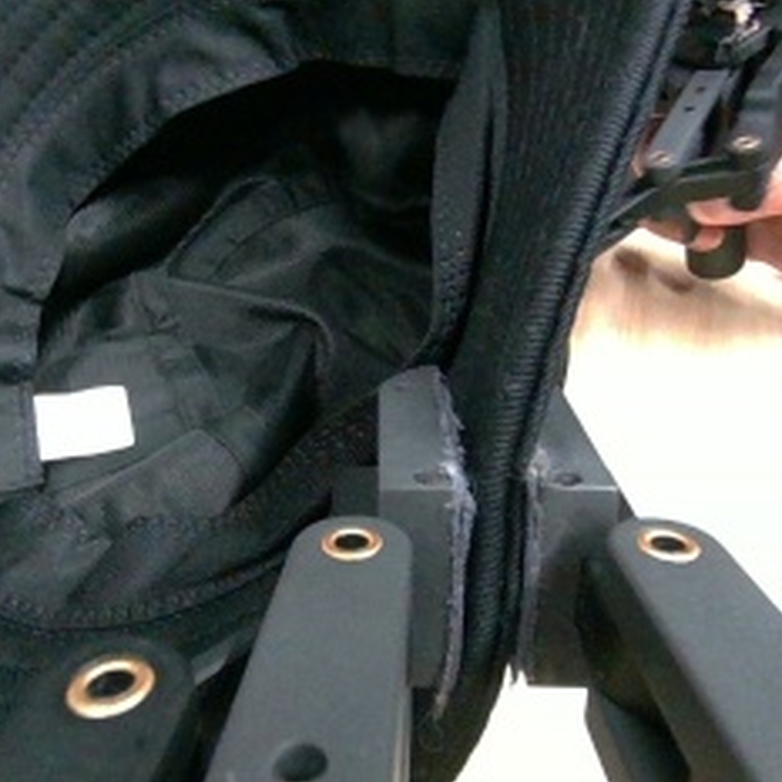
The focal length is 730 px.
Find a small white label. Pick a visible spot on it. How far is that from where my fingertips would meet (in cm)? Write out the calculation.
Where the fingertips would meet: pixel (461, 431), depth ≈ 11.4 cm
Small white label: pixel (85, 424), depth ≈ 23.6 cm
Forward = object depth - fingertip depth = 23.6 - 11.4 = 12.2 cm
Right of the fingertips ≈ -11.2 cm
Down from the fingertips ≈ 0.6 cm
Straight-line distance = √(forward² + right² + down²) = √(12.2² + (-11.2)² + 0.6²) = 16.6 cm
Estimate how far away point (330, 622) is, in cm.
6.1
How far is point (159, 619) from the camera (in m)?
0.185
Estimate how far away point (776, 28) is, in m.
0.219
